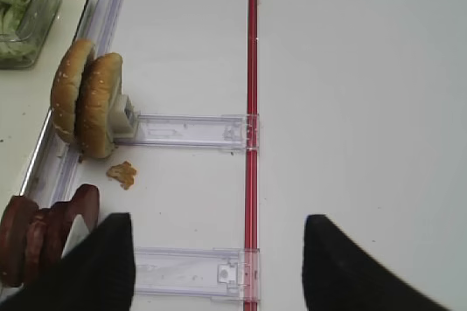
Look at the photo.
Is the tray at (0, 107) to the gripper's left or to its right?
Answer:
left
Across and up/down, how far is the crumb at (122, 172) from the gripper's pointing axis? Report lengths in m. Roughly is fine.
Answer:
left: 0.08, down: 0.10
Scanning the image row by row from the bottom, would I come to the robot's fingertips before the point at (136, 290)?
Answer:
no
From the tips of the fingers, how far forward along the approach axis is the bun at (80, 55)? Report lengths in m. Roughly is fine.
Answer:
0.23
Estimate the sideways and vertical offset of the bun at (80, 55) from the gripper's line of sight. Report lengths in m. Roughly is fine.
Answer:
left: 0.11, up: 0.01
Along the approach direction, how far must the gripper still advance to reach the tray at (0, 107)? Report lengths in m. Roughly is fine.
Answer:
0.30
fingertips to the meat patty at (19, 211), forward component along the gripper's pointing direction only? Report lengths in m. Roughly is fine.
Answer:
0.15
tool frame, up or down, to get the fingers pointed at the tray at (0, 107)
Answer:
down
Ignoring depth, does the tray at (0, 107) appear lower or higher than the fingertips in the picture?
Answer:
higher
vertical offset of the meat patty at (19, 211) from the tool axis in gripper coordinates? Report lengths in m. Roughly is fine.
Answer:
down: 0.08
